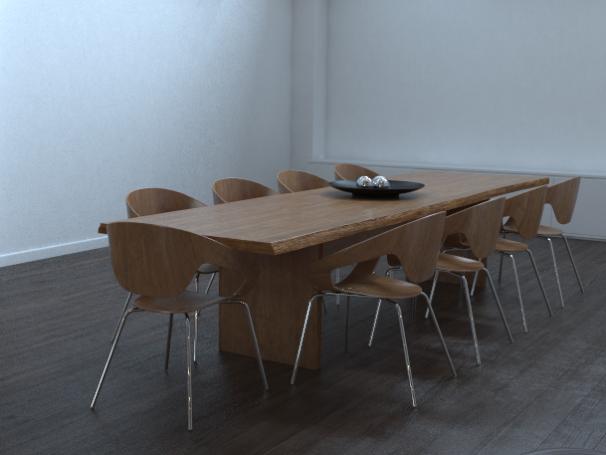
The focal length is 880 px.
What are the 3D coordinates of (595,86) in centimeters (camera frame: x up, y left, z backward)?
(139, -286, -889)

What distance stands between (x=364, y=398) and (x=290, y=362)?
0.59 meters

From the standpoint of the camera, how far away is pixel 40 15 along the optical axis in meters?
6.97

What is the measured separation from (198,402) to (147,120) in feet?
15.6

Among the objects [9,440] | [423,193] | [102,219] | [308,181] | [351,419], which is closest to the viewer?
[9,440]

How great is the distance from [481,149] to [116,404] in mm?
6535

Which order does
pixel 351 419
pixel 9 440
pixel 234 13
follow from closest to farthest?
1. pixel 9 440
2. pixel 351 419
3. pixel 234 13

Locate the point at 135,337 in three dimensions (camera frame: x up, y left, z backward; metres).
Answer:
(-0.62, 0.94, -4.92)

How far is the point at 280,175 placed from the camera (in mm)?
6104

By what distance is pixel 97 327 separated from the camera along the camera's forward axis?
5112 millimetres

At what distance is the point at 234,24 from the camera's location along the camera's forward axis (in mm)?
9246

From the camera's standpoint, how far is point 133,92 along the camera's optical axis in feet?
26.3

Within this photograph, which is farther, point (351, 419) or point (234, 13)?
point (234, 13)

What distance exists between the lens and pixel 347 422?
3704 millimetres

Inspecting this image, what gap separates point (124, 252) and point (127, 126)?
453cm

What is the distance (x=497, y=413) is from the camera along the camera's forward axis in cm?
386

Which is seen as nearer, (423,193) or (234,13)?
(423,193)

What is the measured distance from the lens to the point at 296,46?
10225 millimetres

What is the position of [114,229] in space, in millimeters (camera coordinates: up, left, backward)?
(-8, 789, -3658)

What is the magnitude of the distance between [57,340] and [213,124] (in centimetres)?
461

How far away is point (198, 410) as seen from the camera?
3.79 meters

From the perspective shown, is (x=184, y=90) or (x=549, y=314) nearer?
(x=549, y=314)

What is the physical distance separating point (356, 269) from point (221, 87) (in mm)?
5068
